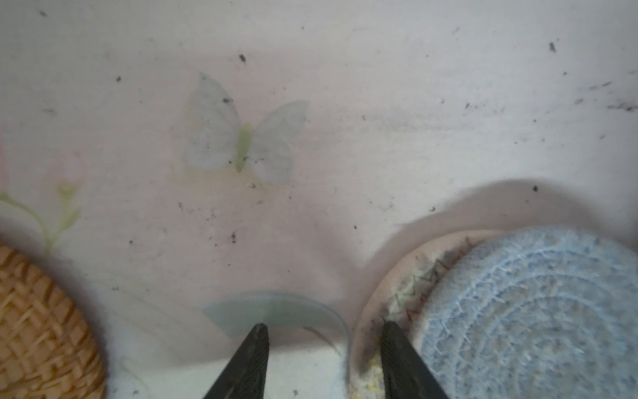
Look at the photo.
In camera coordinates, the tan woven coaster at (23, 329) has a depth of 9.0 centimetres.
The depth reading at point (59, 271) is 9.3 centimetres.
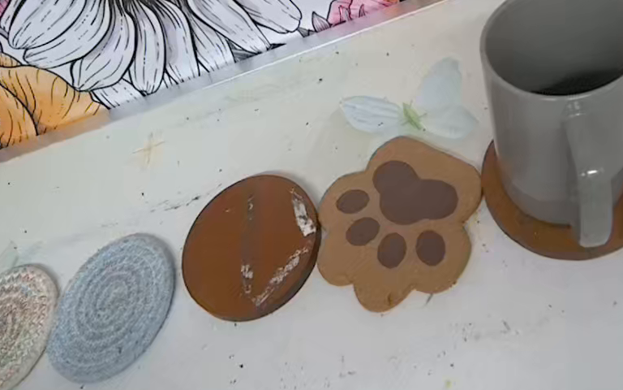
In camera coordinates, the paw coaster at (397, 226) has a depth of 38.2 centimetres.
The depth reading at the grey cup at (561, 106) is 24.8 centimetres.
